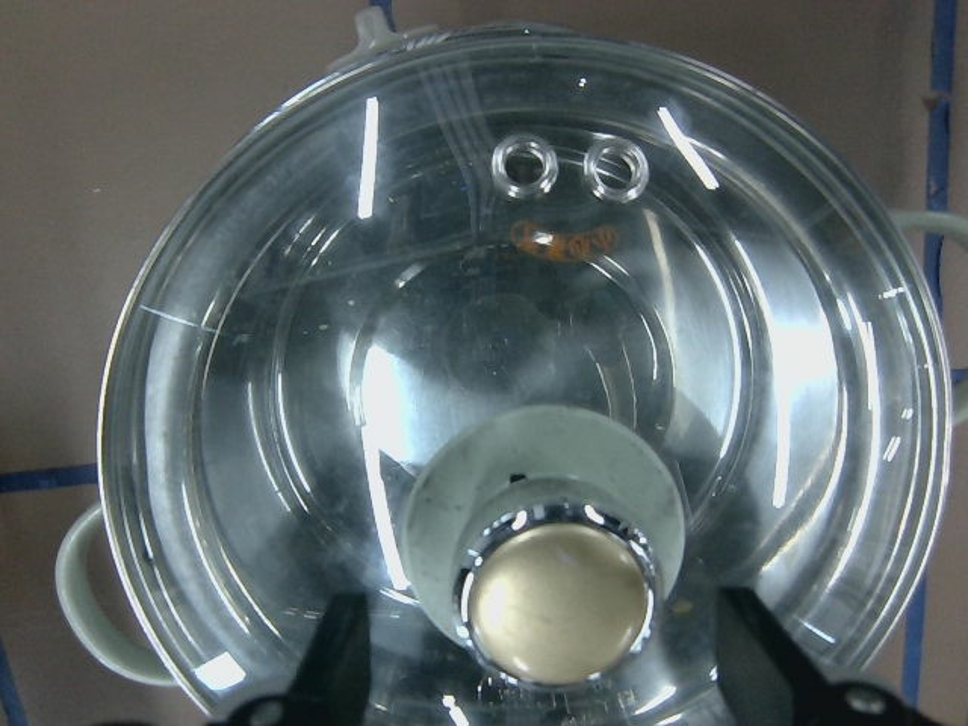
The gripper needs to line up with the pot handle at (x=129, y=658); what side-to-side move does that take? Tell me briefly.
For the pot handle at (x=129, y=658): 12.5 centimeters left.
From the tips of the fingers, how far forward along the approach axis is the pot handle at (x=129, y=658)? Tell me briefly.
Around 5.6 centimeters forward.
